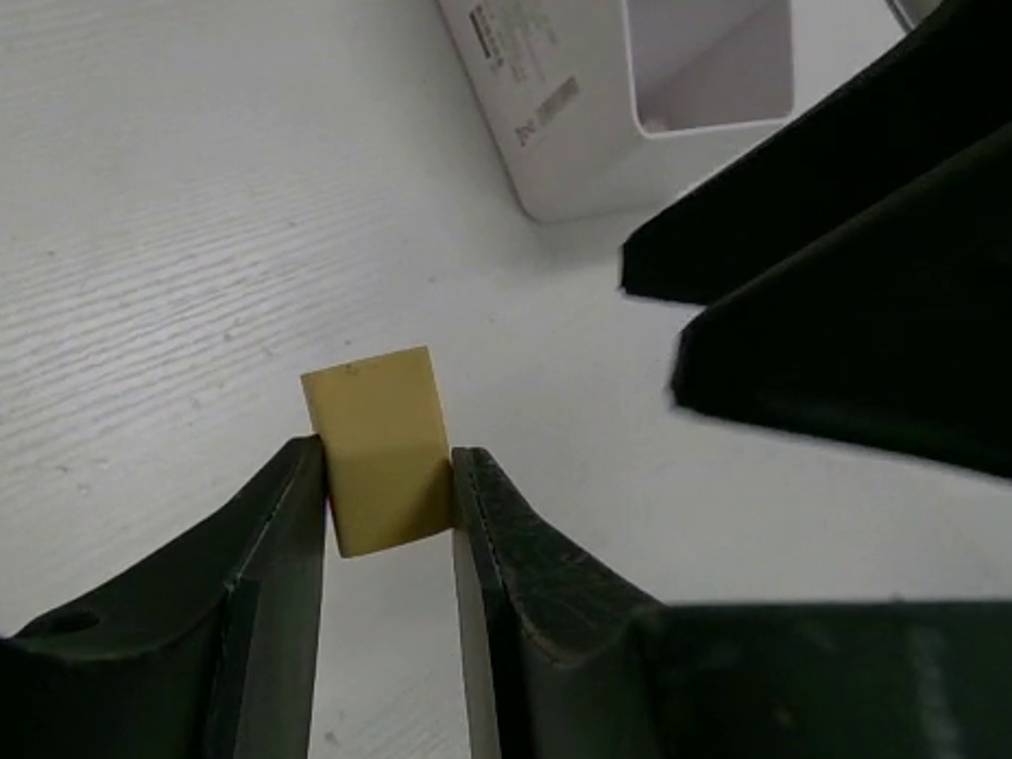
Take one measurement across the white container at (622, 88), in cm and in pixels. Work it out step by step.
True size ≈ 13.5 cm
Edge pixels: (451, 28), (788, 15)
Size in the image = √((788 − 451)² + (28 − 15)²) = 337 px
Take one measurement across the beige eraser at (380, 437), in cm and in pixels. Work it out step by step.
True size ≈ 3.1 cm
Edge pixels: (364, 361), (404, 542)
Size in the image = √((404 − 364)² + (542 − 361)²) = 185 px
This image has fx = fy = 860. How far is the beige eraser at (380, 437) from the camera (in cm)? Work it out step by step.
Distance from the camera = focal length × true size / size in the image = 860 × 3.1 / 185 = 14.4 cm
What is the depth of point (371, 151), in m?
0.329
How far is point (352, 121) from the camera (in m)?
0.330
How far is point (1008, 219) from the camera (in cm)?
9.4
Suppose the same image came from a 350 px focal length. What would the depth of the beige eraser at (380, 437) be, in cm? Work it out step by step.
Distance from the camera = focal length × true size / size in the image = 350 × 3.1 / 185 = 5.9 cm
